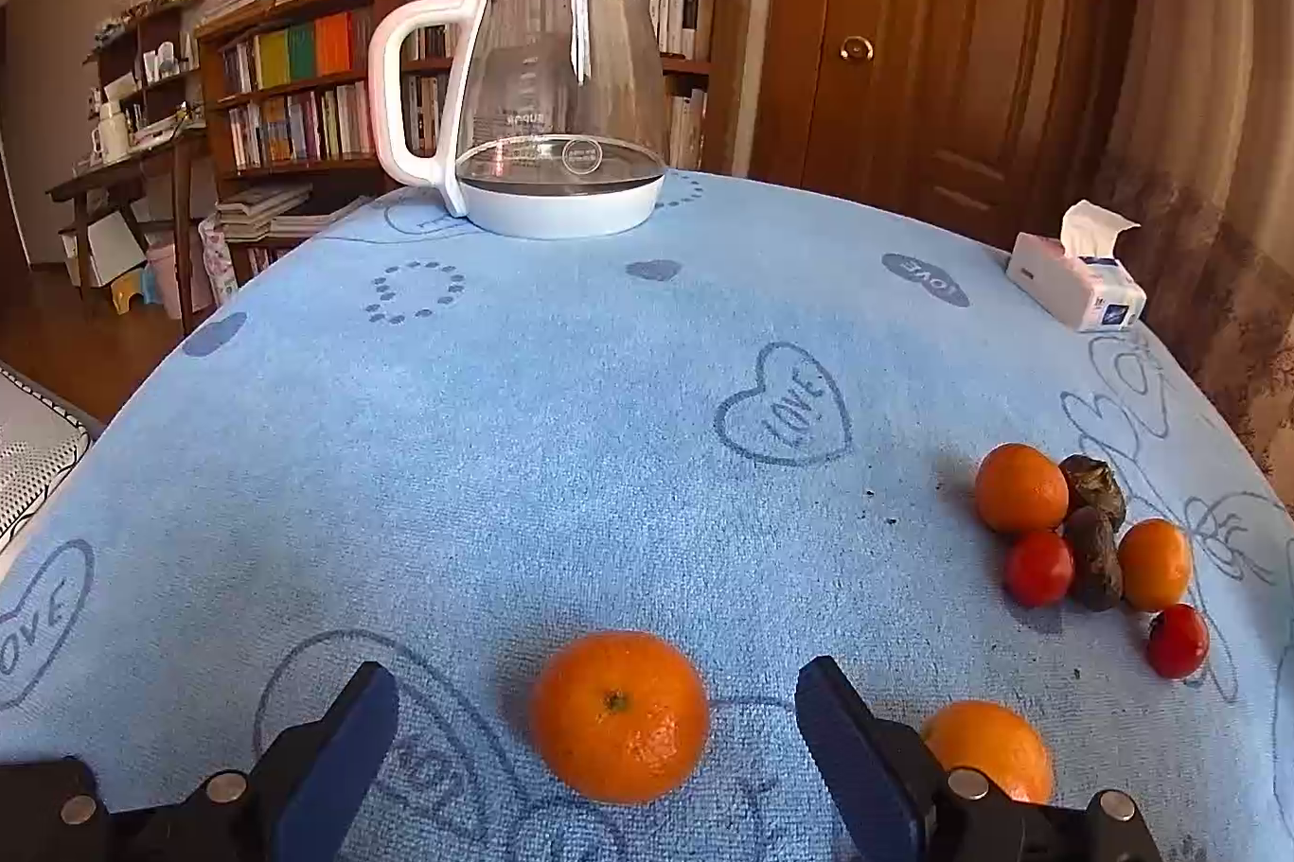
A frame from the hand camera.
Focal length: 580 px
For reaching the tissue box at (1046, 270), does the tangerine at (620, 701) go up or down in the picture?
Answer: up
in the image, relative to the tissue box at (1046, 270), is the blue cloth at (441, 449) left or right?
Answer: left
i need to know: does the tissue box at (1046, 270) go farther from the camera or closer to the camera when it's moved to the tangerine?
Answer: closer
